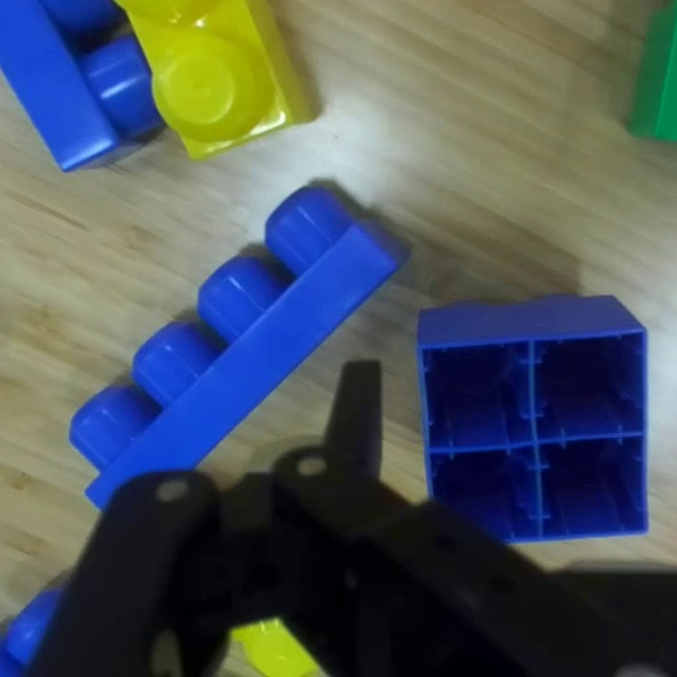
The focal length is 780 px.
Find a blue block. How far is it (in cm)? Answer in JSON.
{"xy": [148, 427], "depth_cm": 25.4}
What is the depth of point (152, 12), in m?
0.202
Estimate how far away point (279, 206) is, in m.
0.242
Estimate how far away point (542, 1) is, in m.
0.246
